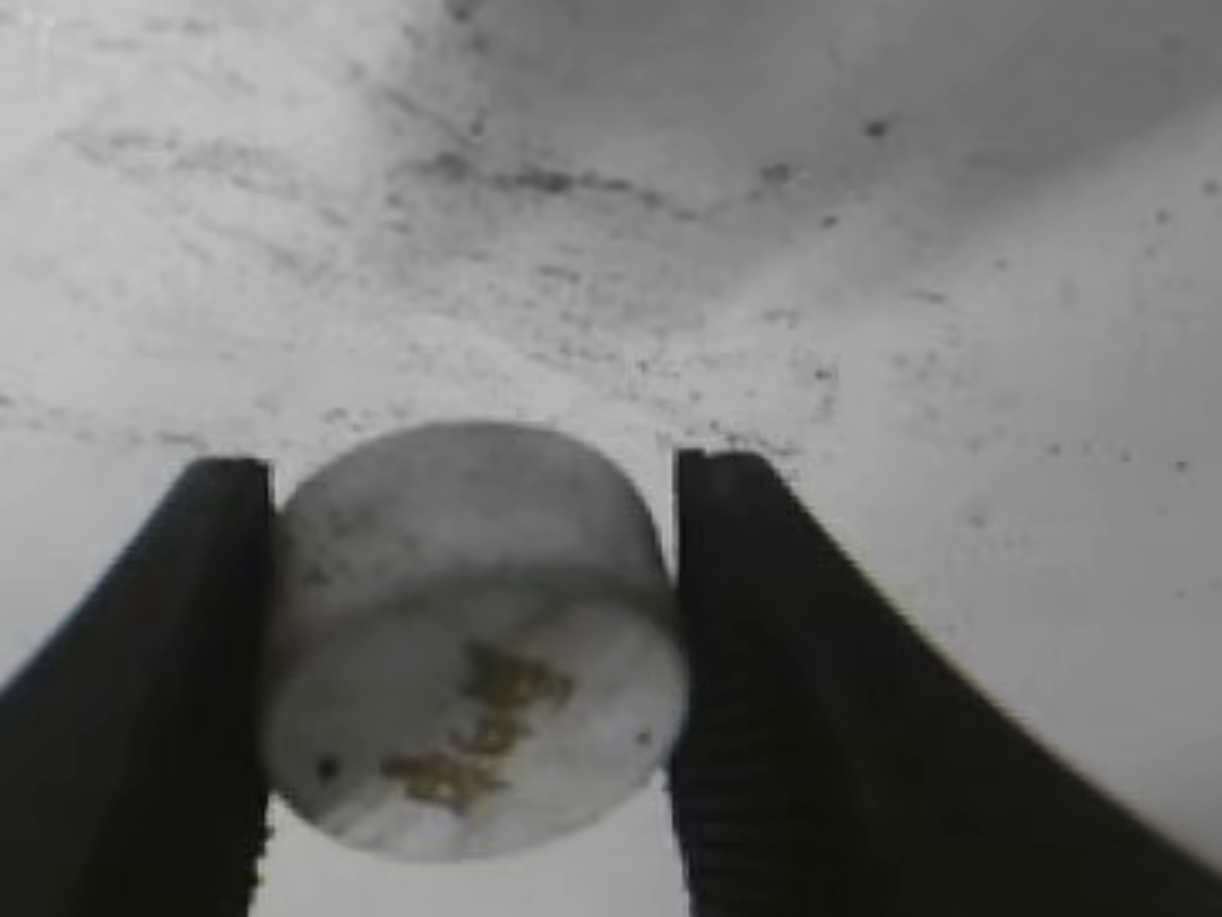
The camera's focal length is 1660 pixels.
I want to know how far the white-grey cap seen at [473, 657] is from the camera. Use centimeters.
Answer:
About 10.3 cm.
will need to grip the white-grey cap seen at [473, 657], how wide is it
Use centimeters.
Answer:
About 2.6 cm.
